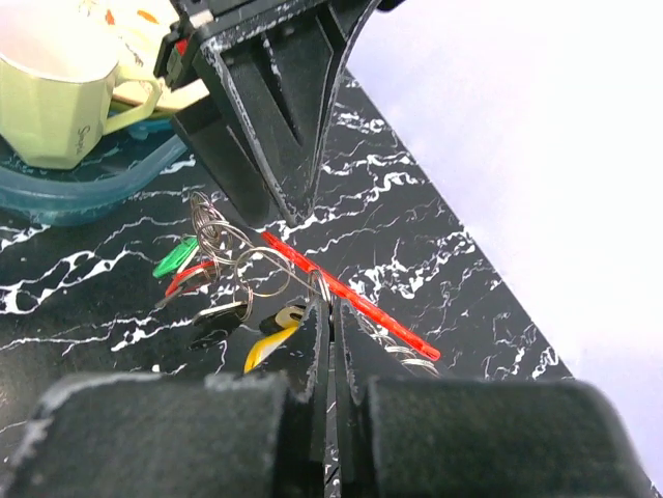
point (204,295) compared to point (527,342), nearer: point (204,295)
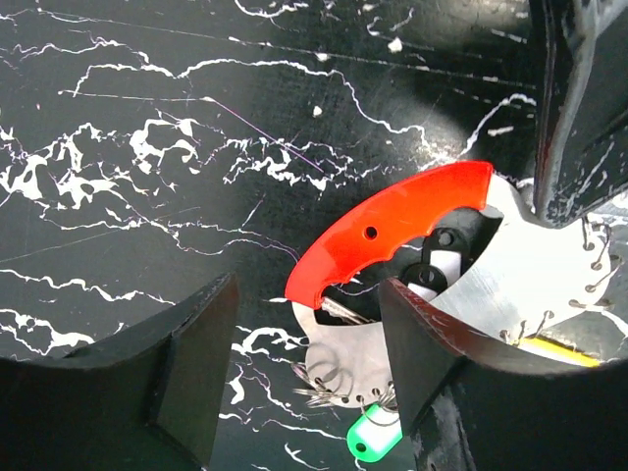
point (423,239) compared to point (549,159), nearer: point (549,159)
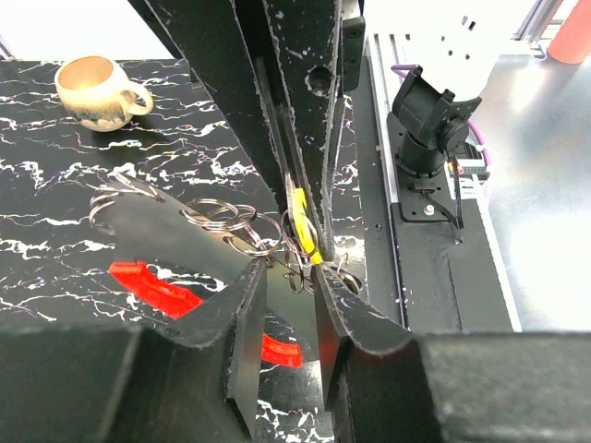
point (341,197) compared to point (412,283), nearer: point (412,283)
